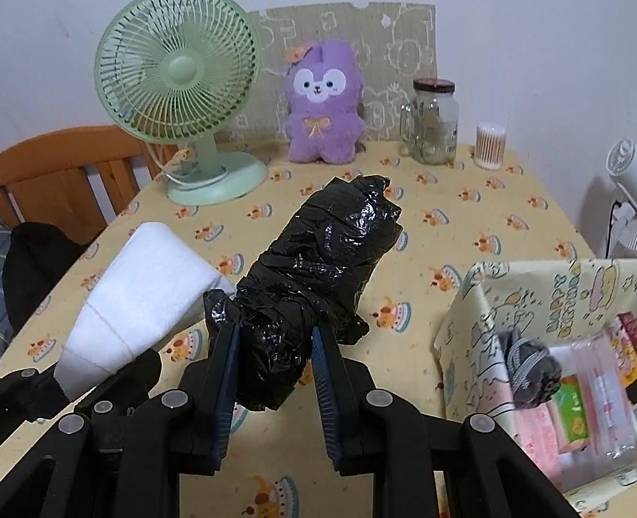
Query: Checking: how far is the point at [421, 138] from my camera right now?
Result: Somewhere near 529 millimeters.
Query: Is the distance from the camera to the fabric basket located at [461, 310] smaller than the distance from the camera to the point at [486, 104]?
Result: Yep
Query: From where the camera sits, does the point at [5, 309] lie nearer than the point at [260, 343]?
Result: Nope
